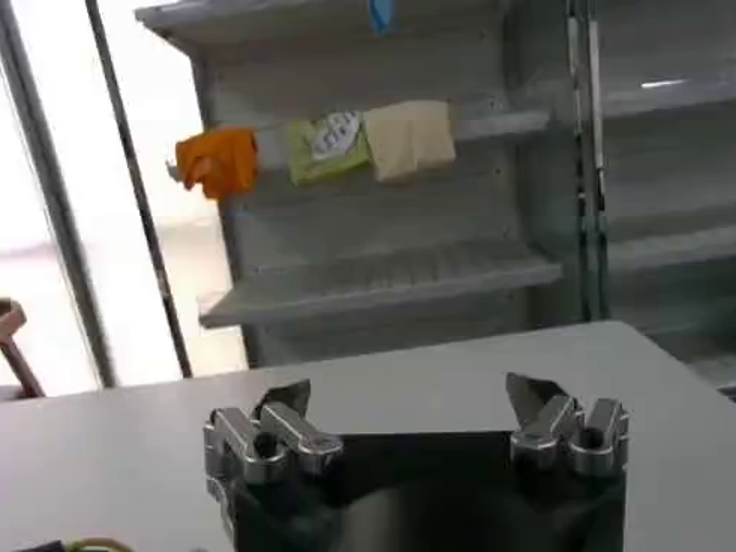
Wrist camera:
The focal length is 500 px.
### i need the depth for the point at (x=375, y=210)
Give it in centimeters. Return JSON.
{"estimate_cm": 155.6}

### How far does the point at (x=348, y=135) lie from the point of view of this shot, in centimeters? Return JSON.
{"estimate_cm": 115.4}

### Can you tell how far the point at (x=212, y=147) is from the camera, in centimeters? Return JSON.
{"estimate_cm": 117.3}

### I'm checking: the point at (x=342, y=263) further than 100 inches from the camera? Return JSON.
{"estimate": false}

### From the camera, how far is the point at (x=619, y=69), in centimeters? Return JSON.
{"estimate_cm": 141.5}

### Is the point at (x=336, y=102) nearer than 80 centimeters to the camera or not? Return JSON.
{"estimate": false}

